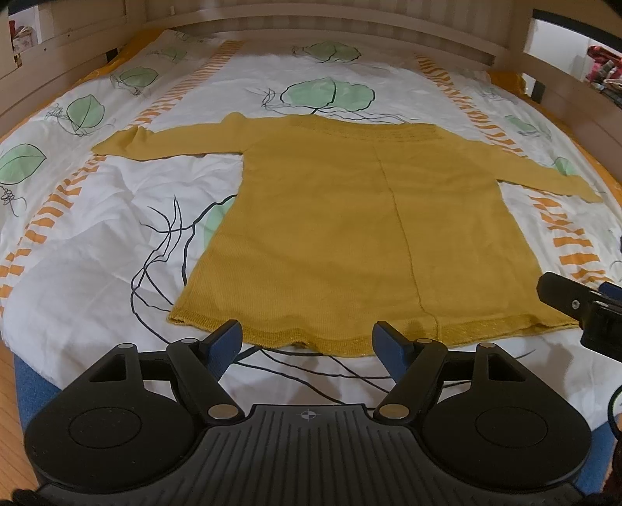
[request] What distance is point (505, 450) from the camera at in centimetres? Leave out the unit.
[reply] 4.0
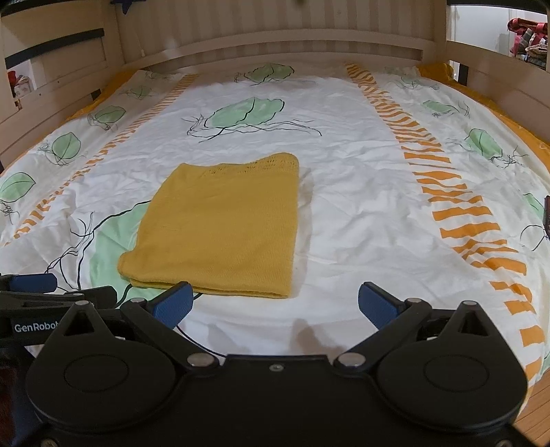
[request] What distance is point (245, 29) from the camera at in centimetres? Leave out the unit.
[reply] 114.2
